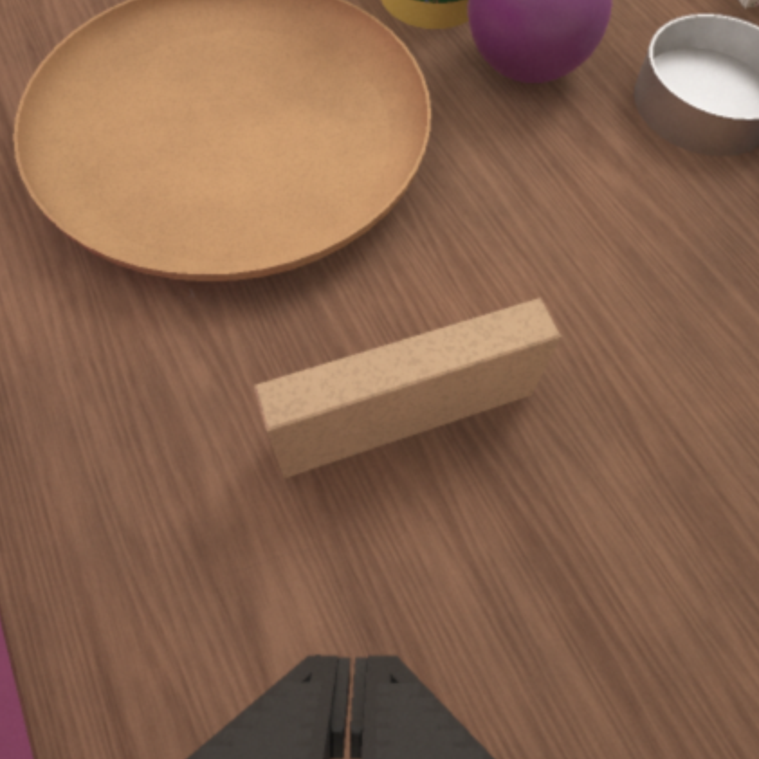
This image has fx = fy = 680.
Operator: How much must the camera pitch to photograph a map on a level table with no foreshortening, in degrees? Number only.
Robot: 25
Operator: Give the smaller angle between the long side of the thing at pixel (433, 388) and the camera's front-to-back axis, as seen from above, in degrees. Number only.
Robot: 69
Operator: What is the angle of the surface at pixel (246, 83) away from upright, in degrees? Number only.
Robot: 90
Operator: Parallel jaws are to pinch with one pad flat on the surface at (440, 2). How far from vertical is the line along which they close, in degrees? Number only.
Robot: 89
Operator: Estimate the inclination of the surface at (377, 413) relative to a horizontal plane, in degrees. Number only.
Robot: 90
